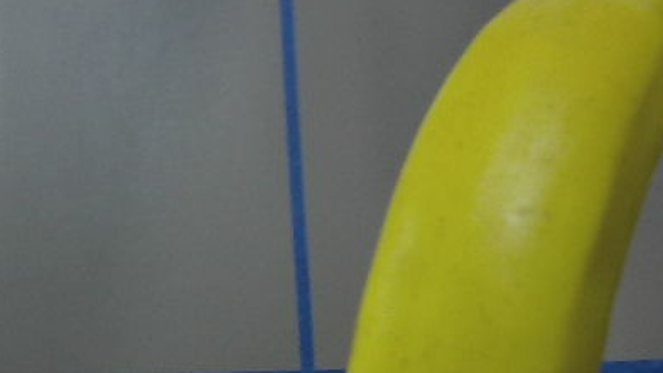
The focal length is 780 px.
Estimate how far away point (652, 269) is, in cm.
35.9
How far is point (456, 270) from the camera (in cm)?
9.5
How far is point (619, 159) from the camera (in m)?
0.098
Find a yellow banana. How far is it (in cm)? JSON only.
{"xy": [486, 302], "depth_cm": 9.2}
